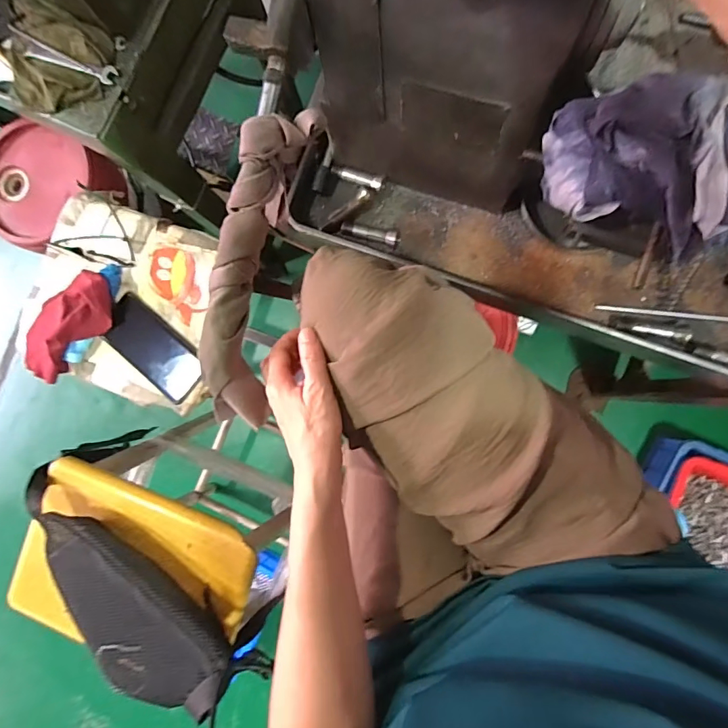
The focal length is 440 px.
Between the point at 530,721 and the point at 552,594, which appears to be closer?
the point at 530,721

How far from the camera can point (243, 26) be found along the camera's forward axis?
399 mm

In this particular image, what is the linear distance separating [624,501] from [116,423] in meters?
1.57

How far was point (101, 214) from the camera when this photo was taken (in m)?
0.63

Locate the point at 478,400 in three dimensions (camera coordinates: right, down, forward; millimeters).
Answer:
(85, 27, 326)

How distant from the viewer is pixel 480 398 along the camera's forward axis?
1.070 feet

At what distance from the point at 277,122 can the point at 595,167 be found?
0.804ft

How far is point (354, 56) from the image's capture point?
15.30 inches

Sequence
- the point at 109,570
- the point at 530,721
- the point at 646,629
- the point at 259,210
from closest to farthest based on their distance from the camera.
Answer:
the point at 530,721 → the point at 646,629 → the point at 259,210 → the point at 109,570

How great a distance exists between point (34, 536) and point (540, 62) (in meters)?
0.77

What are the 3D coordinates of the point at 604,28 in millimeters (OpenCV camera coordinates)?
(166, -231, 303)

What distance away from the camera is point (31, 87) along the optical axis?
0.61 metres

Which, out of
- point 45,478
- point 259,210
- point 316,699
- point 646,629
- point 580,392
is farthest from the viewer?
point 580,392

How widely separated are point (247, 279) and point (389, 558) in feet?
0.87

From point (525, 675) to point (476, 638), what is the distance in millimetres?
57

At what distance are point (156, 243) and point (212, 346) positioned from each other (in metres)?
0.34

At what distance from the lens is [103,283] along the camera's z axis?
0.59 m

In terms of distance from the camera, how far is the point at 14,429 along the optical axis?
4.829 ft

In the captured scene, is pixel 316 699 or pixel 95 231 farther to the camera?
pixel 95 231

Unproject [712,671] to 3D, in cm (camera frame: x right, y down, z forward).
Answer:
(16.9, 15.0, 21.4)

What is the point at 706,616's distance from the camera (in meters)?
0.25

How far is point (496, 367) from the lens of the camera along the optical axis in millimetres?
339

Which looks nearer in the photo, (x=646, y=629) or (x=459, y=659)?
(x=646, y=629)
